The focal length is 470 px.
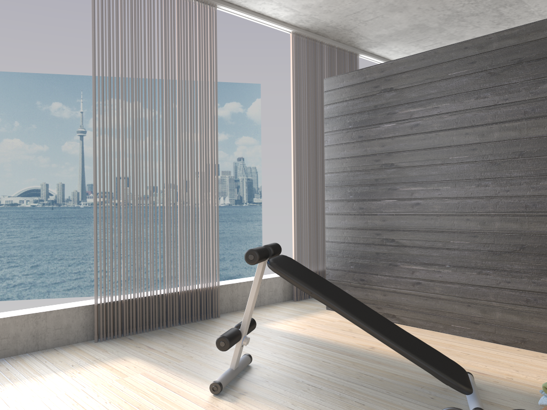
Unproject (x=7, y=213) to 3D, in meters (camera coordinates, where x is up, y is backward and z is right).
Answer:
(-0.57, -30.37, -17.07)

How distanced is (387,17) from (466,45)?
1347mm

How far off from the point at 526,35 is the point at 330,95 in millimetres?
1680

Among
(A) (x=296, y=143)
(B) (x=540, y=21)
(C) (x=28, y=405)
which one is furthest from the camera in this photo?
(A) (x=296, y=143)

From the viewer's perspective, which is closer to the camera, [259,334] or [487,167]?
[487,167]

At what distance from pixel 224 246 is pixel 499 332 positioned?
101 ft

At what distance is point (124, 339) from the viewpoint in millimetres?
3460

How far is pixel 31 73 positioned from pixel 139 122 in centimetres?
3179

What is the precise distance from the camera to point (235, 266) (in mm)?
33582

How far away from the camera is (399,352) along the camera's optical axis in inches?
87.7

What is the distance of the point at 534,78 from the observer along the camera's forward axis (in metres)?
3.08

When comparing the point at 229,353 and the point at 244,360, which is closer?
the point at 244,360

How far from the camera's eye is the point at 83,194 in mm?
31378

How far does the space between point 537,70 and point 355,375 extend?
7.38ft

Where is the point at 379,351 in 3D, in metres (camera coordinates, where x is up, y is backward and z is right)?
(-0.97, -3.13, 0.70)

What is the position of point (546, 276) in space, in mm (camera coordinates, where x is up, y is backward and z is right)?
(-460, -3032, 1746)

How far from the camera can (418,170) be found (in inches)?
145

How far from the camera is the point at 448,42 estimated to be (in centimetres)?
528

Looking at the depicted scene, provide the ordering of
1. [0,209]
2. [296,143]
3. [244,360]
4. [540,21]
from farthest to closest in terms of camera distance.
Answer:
[0,209]
[296,143]
[540,21]
[244,360]

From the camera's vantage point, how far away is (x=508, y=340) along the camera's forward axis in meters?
3.20

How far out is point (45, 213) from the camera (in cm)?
3086

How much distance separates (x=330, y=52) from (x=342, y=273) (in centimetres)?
246

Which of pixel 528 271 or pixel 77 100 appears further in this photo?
pixel 77 100
